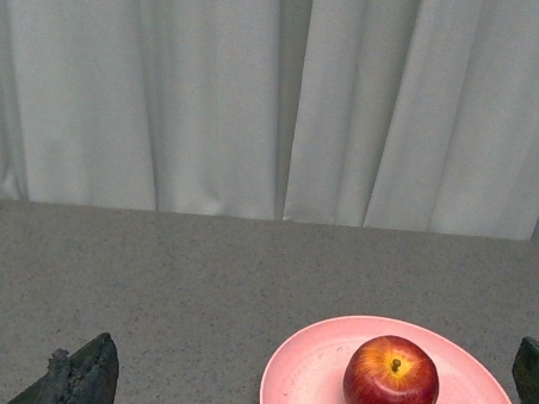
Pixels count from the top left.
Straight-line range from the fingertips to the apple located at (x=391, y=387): 30cm.
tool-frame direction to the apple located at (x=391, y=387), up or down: Down.
